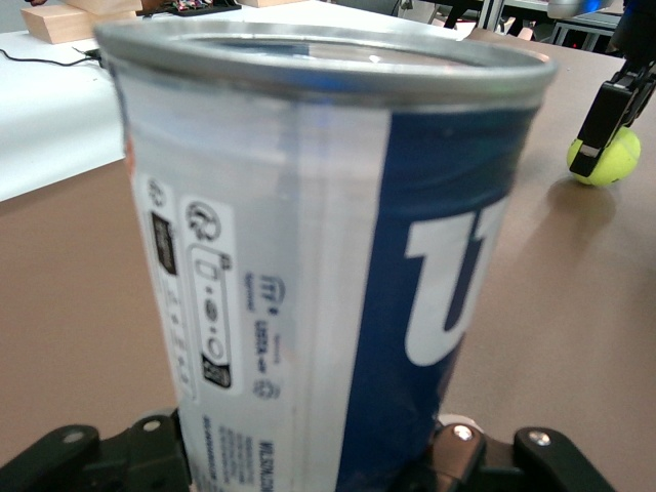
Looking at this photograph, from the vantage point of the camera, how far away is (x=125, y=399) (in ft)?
0.776

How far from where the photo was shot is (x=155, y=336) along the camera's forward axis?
272 mm

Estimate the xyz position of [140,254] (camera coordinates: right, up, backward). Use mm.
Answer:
(-161, -4, -334)

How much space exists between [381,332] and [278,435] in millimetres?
31

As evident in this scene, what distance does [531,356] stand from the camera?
0.275 metres

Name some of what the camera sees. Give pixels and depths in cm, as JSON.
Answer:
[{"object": "can", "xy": [308, 236], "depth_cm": 5.9}, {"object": "held ball", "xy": [607, 161], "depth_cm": 41.8}]

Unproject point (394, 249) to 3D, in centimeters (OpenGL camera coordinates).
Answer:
(1.0, 0.0, -6.2)

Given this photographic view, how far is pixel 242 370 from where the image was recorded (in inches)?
2.84

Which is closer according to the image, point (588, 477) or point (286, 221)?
point (286, 221)

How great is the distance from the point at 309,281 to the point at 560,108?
0.732m

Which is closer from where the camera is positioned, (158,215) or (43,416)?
(158,215)

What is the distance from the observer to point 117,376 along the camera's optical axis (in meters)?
0.247

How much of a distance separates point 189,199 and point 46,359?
26.3 centimetres

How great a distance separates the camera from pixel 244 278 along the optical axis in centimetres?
6.4

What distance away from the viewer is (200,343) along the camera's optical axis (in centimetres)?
7.3

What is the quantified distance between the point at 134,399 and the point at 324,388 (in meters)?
0.212

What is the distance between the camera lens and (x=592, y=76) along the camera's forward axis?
0.788 metres

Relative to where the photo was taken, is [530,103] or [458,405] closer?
[530,103]
